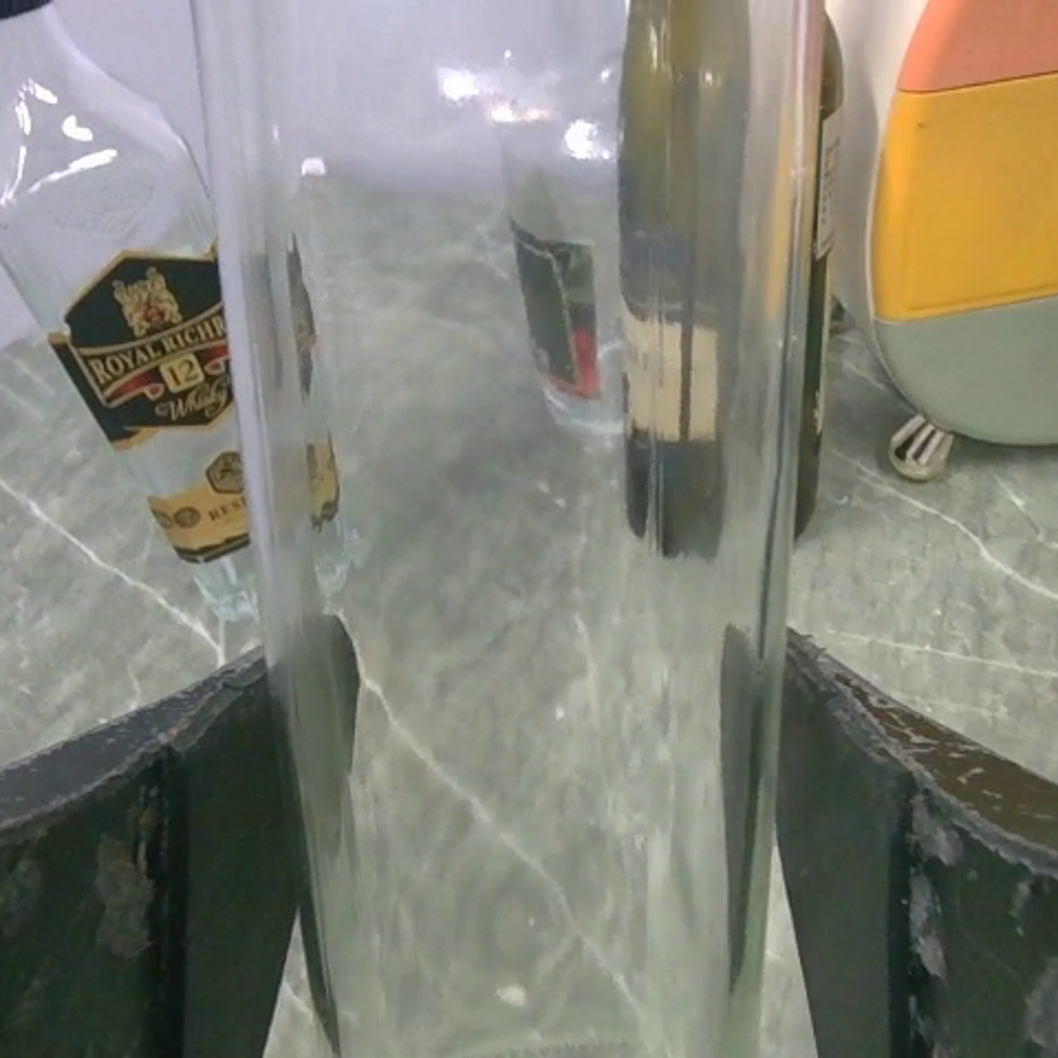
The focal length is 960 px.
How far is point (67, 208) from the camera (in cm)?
28.1
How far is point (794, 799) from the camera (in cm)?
11.3
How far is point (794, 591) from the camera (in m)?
0.38
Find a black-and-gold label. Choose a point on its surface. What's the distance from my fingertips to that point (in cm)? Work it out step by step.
Where the fingertips would meet: pixel (546, 647), depth ≈ 14.9 cm
Black-and-gold label: pixel (137, 342), depth ≈ 31.1 cm
Ahead = object depth - fingertip depth = 31.1 - 14.9 = 16.2 cm
Right of the fingertips ≈ -14.1 cm
Down from the fingertips ≈ -8.1 cm
Distance = sqrt(ahead^2 + right^2 + down^2) = sqrt(16.2^2 + (-14.1)^2 + (-8.1)^2) = 23.0 cm
